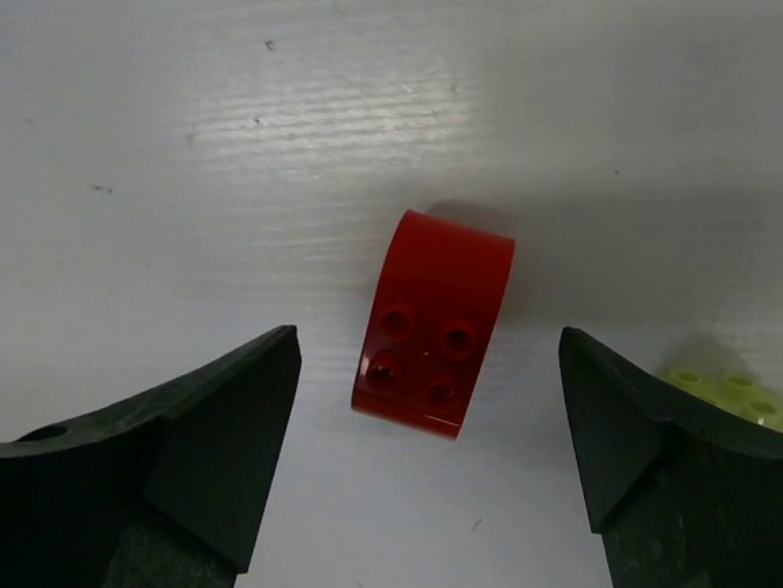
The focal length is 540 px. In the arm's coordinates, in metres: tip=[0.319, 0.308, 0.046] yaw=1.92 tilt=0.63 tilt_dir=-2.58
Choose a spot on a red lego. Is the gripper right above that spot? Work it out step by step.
Red lego: pixel (444, 276)
Going straight down, the gripper lands at: (427, 341)
Error right in the picture ≈ 0.006 m
Error up in the picture ≈ 0.020 m
Picture right, in the arm's axes = (cos(yaw), sin(yaw)) = (cos(1.92), sin(1.92)) = (-0.342, 0.940)
Picture up, in the arm's axes = (-sin(yaw), cos(yaw)) = (-0.940, -0.342)
Move = error right × picture right + error up × picture up = 0.006 × (-0.342, 0.940) + 0.020 × (-0.940, -0.342) = (-0.021, -0.001) m
Target = tip + move = (0.319, 0.308) + (-0.021, -0.001) = (0.298, 0.307) m
Length of the move = √((-0.021)² + (-0.001)²) = 0.021 m
Lined up (within 0.02 m)? 0.021 ≥ 0.02, so no
